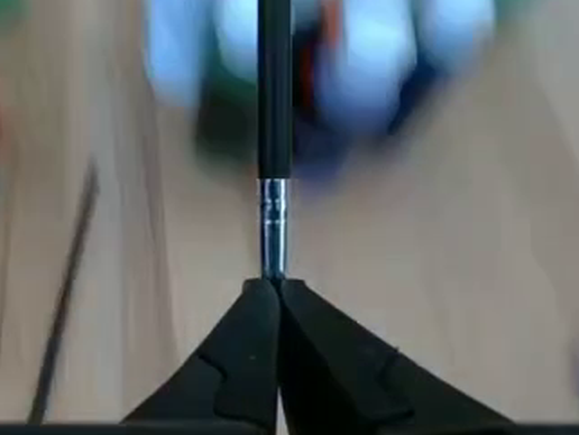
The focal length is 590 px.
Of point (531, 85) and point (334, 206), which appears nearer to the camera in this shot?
point (334, 206)

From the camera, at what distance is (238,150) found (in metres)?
0.272

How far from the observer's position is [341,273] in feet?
0.918

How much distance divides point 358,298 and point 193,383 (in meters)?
0.215

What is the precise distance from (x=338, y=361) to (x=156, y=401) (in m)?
0.023

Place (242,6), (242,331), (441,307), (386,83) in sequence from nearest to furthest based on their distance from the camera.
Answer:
(242,331) → (242,6) → (386,83) → (441,307)

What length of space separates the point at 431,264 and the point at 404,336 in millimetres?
41

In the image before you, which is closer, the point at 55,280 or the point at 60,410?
the point at 60,410

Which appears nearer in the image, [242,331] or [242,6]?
[242,331]

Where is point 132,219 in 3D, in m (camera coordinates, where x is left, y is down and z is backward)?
(0.073, 0.001, -0.265)

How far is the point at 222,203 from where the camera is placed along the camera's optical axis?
0.280 metres

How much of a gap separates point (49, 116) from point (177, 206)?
79mm

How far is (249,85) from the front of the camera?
0.759 feet

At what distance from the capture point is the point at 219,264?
266 millimetres

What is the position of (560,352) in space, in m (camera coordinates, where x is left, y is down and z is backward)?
(-0.124, 0.063, -0.291)

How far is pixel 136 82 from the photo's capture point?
29.8 centimetres

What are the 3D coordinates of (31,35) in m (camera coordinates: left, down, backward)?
(0.137, -0.097, -0.295)

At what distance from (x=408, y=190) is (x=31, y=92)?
7.78 inches

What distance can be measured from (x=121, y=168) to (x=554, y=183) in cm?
23.1

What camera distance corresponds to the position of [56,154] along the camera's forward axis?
26.9cm

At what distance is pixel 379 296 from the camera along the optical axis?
27.9 centimetres

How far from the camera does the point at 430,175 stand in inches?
12.50

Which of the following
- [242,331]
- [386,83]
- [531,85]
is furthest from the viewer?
[531,85]
